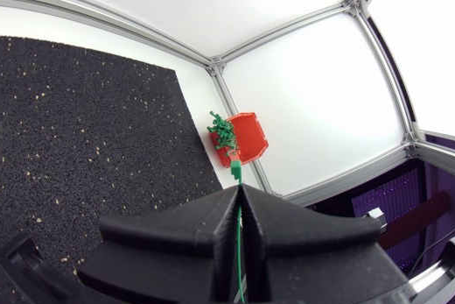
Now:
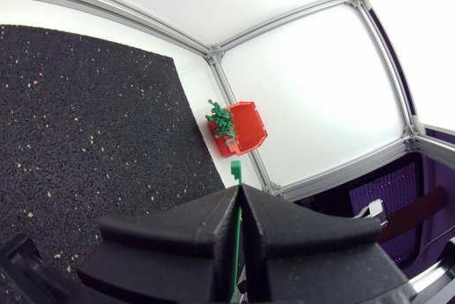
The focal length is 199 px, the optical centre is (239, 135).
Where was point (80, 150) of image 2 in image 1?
[86, 160]
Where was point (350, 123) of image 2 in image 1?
[350, 132]
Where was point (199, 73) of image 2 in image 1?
[200, 84]
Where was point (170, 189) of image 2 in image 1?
[172, 198]
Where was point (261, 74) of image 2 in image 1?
[261, 84]
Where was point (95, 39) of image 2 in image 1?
[100, 53]
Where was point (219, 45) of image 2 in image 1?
[220, 57]
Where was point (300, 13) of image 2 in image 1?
[299, 23]
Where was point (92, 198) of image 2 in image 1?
[98, 206]
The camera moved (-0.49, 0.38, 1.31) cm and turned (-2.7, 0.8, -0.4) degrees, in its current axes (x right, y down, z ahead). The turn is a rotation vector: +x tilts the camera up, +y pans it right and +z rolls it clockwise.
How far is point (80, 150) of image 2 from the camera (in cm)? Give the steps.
In image 1: (86, 160)
Lens distortion: too large to triangulate
Depth by eye ~ 19.3 cm
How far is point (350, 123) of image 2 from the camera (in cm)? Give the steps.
In image 1: (350, 132)
Lens distortion: too large to triangulate
Depth by eye ~ 77.1 cm
